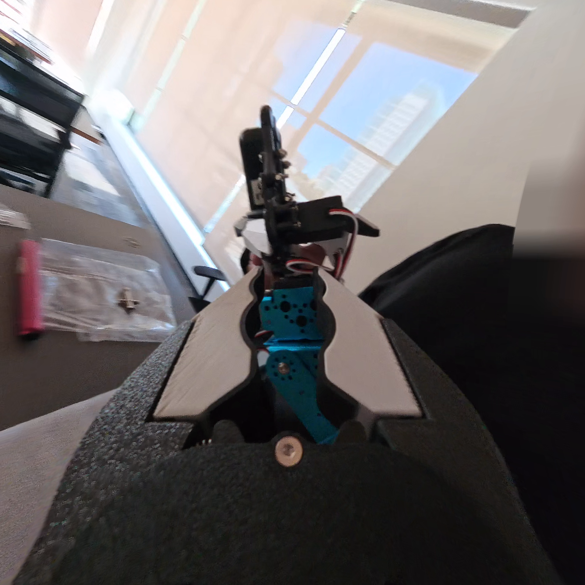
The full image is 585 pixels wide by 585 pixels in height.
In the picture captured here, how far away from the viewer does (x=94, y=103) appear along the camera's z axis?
14.323ft

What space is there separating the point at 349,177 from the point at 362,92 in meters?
0.617

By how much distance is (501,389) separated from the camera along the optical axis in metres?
0.227

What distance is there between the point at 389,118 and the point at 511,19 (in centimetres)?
68.9

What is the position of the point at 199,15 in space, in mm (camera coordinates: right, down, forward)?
(-1146, -3405, 3012)

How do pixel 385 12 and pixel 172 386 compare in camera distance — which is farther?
pixel 385 12

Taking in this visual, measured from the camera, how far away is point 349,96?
1.833 m

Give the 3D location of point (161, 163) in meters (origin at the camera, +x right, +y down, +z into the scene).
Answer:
(-1.690, -1.667, 3.163)

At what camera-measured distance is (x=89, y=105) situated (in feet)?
14.484

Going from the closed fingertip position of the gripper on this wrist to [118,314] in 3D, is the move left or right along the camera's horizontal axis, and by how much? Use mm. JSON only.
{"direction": "left", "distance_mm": 255}

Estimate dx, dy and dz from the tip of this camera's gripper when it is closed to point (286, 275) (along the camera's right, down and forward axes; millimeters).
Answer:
(-4, 2, 24)

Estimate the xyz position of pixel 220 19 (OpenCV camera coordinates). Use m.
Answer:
(-0.809, -3.077, 2.768)

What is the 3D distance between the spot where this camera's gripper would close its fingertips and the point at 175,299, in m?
0.392

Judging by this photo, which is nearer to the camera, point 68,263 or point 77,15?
point 68,263

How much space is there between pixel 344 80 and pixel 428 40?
1.822 ft

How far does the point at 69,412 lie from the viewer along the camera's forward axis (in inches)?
9.37

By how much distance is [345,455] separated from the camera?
51mm

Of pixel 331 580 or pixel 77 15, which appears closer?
pixel 331 580

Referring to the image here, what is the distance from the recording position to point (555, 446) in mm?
193

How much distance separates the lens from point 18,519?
0.174 meters

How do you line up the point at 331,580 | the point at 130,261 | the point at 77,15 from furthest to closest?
1. the point at 77,15
2. the point at 130,261
3. the point at 331,580

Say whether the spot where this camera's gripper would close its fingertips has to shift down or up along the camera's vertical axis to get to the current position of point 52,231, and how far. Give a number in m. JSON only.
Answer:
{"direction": "up", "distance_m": 0.084}

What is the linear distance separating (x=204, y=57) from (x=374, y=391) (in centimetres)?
409.5

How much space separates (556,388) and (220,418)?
0.916 ft

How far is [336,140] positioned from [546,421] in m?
2.089

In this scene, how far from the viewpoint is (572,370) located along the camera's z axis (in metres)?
0.203

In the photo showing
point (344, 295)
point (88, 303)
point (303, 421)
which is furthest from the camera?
point (88, 303)
